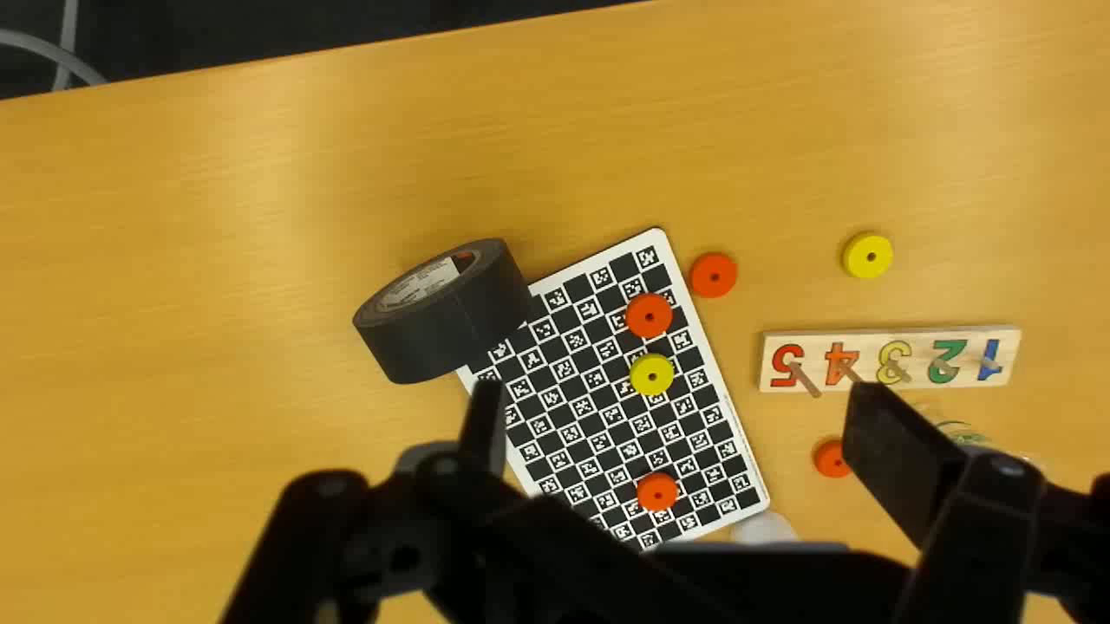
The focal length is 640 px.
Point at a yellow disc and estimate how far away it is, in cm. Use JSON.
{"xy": [653, 371], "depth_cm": 53.7}
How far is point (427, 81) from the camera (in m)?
0.457
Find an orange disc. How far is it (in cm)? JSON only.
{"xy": [649, 315], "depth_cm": 51.9}
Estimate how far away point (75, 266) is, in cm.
51.1
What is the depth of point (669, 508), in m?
0.590
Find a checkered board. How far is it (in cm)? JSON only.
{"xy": [595, 434], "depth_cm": 55.8}
